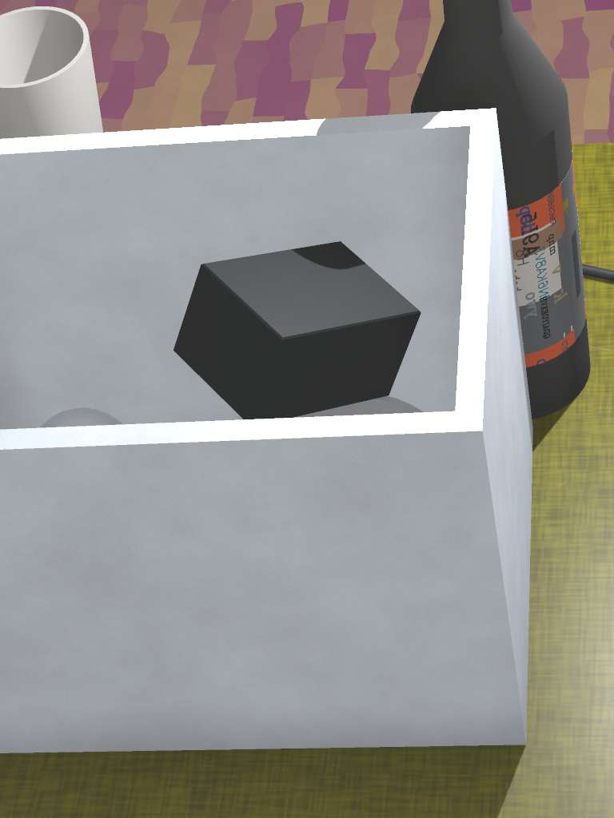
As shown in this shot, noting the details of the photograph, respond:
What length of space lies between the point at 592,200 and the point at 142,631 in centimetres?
43.5

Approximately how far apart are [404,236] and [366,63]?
1.738 meters

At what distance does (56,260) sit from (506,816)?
347mm

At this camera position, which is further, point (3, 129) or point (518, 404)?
point (3, 129)

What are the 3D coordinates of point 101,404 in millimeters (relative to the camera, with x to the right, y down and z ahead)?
(-108, -2, 1207)

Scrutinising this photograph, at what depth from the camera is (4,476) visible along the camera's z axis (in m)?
0.962

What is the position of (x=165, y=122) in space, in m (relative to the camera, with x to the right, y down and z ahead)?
(-0.172, -0.348, 2.784)

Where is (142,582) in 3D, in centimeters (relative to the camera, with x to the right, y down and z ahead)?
(-7.2, 7.7, 100.8)

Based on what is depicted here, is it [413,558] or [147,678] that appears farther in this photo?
[147,678]

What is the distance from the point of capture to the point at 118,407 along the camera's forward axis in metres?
1.207

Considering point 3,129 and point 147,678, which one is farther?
point 3,129

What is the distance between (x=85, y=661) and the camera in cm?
105.6

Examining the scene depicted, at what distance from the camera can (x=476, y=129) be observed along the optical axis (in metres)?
1.044

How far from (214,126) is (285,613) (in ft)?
0.763

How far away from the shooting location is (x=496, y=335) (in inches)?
39.56

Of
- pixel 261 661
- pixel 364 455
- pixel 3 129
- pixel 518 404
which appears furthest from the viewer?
pixel 3 129

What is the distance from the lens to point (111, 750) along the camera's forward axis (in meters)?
1.108

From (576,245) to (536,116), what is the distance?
0.324 feet

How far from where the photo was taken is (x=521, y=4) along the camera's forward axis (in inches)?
111.71

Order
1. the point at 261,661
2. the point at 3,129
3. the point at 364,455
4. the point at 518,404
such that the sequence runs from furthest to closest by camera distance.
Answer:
the point at 3,129
the point at 518,404
the point at 261,661
the point at 364,455

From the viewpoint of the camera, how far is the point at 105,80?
2.858m

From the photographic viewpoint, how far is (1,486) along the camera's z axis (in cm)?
96.7

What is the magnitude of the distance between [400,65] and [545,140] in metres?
1.730
